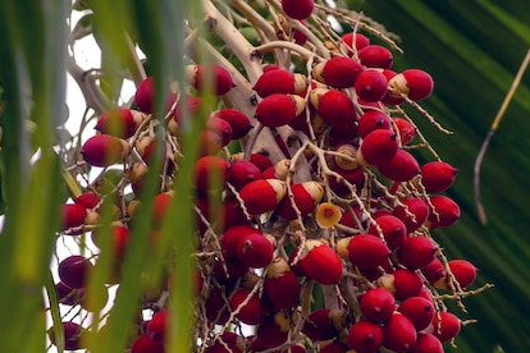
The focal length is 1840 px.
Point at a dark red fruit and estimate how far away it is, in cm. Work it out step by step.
Pixel: (364, 251)
Edges: (336, 246), (389, 255)
Size in the image = √((389 - 336)² + (255 - 246)²) = 54 px
True size ≈ 3.0 cm
Distance from the camera = focal length × true size / size in the image = 1840 × 3.0 / 54 = 102.2 cm
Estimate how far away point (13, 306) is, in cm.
79.6
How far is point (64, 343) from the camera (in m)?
1.114
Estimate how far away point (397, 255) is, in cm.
105.3
